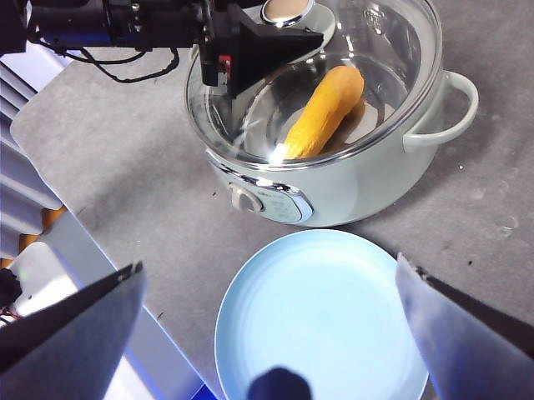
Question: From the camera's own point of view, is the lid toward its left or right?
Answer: Right

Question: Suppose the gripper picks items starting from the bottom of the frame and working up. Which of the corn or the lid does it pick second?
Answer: The lid

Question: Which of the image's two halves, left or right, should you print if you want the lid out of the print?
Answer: Left

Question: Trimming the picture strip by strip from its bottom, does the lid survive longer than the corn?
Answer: Yes

